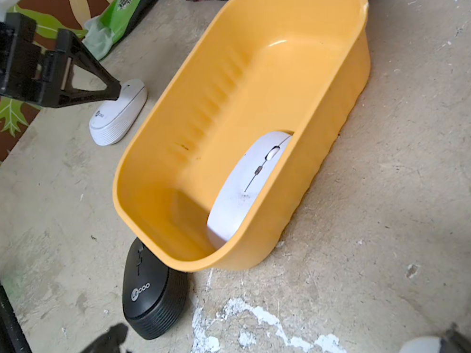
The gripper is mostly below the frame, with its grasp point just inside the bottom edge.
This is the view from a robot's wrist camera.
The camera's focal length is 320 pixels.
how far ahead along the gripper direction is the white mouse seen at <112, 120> about 13.0 inches
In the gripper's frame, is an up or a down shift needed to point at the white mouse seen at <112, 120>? down
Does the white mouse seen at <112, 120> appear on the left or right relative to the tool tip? left
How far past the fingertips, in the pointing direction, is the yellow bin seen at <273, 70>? about 11.6 inches
